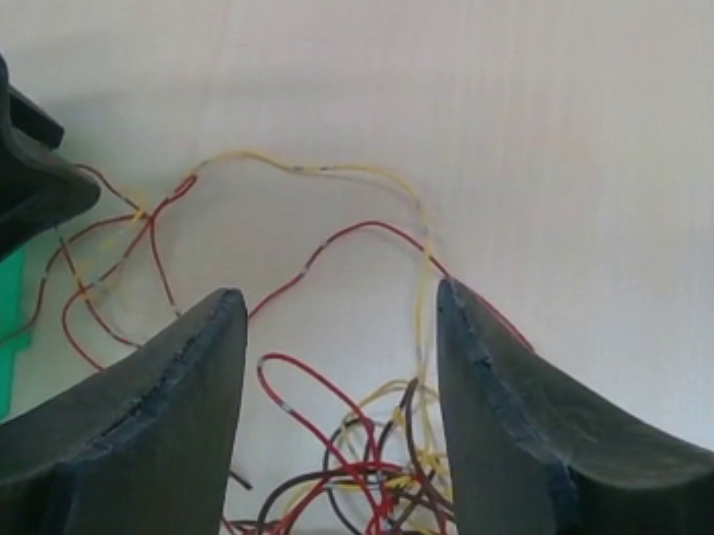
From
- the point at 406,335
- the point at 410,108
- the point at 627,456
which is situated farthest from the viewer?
the point at 410,108

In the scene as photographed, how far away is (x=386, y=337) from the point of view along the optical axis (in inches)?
12.27

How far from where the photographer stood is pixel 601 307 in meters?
0.29

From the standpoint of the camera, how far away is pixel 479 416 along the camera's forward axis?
9.0 cm

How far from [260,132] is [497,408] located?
0.917 ft

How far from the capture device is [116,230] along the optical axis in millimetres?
358

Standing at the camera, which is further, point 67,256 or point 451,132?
point 67,256

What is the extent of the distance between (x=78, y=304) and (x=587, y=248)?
0.22 metres

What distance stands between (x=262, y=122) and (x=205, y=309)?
0.766 ft

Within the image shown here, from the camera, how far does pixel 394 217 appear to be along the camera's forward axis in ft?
1.06

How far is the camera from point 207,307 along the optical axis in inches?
5.25

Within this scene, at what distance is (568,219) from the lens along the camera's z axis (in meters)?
0.30

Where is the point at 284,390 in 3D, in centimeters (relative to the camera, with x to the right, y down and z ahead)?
(-2.8, 4.7, 31.7)

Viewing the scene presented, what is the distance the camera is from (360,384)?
31.0 centimetres

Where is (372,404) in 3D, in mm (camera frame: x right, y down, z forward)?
(6, 51, 306)

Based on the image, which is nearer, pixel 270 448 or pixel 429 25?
pixel 270 448

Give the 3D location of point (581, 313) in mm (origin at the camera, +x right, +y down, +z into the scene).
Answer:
(82, 16, 294)

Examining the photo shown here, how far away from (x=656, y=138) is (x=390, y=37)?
0.12 meters

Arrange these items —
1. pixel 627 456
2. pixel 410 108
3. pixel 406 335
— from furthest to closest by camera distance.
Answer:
pixel 410 108 → pixel 406 335 → pixel 627 456

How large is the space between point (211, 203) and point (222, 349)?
0.785ft

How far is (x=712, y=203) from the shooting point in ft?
0.96

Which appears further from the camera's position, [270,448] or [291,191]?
[291,191]

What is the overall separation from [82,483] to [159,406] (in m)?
0.03
